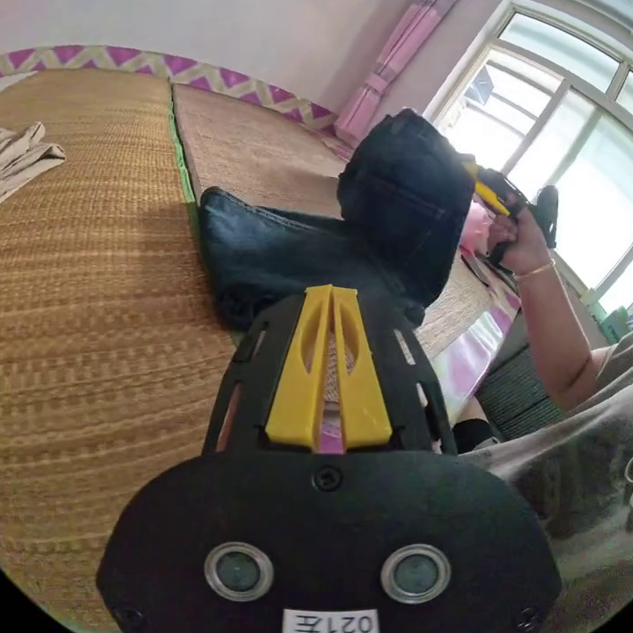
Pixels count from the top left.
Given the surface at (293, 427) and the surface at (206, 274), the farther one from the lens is the surface at (206, 274).
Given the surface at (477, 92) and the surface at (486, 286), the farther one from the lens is the surface at (477, 92).
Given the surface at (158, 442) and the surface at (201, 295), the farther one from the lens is the surface at (201, 295).
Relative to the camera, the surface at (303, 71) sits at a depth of 1.58 m.
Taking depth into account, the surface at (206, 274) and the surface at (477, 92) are 2.69 m apart.
